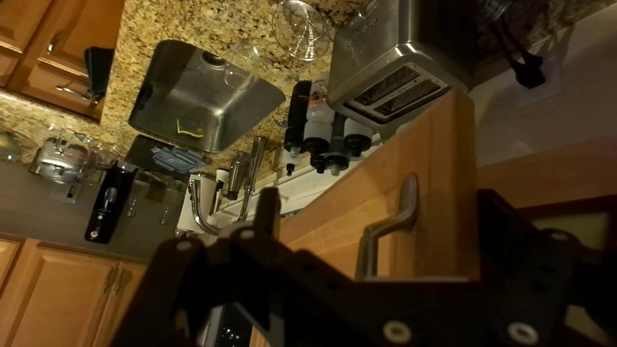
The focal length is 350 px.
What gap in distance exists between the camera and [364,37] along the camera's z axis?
2.246 feet

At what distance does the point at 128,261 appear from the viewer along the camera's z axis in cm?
181.3

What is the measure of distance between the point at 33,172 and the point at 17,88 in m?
0.546

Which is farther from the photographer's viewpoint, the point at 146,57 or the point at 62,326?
the point at 62,326

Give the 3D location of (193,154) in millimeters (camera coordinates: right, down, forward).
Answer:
(-548, -90, 1644)

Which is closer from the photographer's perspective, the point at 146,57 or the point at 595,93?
the point at 595,93

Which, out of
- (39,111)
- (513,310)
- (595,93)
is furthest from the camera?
(39,111)

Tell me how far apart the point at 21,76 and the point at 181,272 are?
1916 millimetres

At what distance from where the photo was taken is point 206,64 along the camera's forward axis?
4.738 ft

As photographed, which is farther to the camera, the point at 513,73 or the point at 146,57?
the point at 146,57

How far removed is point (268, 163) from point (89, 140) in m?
0.952

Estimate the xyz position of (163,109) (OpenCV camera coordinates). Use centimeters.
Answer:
(-67.5, -29.8, 161.5)

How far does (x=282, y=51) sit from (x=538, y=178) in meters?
0.772

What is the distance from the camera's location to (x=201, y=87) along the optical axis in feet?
5.272

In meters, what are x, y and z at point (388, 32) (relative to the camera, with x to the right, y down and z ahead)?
(0.137, -0.249, 0.621)

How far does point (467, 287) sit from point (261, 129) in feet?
4.239

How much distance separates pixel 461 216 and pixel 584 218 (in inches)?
5.24

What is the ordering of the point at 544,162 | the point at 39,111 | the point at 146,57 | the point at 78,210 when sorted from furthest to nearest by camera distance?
the point at 78,210 → the point at 39,111 → the point at 146,57 → the point at 544,162

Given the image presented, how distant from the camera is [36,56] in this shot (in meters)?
1.565

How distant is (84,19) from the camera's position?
1720 millimetres

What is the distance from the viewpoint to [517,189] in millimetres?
263

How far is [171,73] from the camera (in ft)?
5.050

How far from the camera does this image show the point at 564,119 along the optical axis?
55.8 cm
